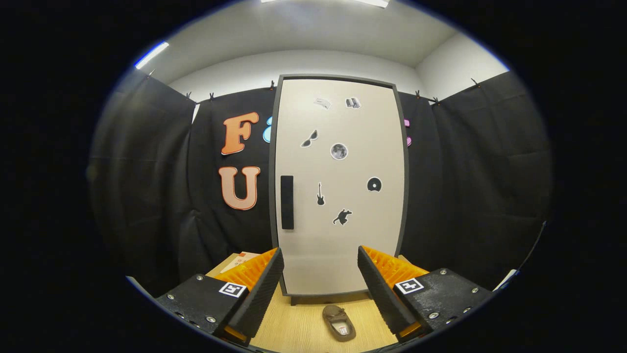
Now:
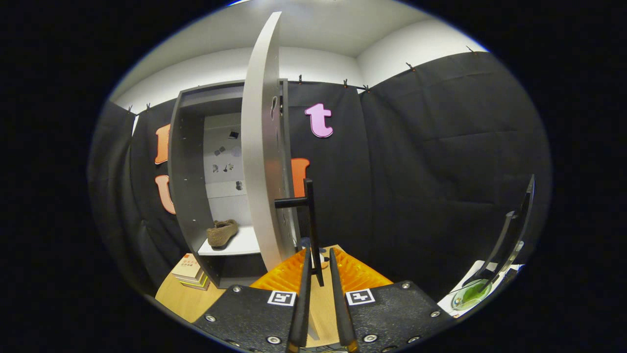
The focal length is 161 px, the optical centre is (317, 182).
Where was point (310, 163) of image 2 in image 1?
hidden
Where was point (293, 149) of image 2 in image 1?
hidden
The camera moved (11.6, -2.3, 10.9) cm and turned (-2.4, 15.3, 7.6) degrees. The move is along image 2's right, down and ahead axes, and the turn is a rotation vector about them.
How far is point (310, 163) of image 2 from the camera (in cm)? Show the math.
In image 1: hidden, so can't triangulate
Estimated depth ≈ 81.1 cm
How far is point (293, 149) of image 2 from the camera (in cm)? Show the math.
In image 1: hidden, so can't triangulate
Estimated depth ≈ 78.0 cm
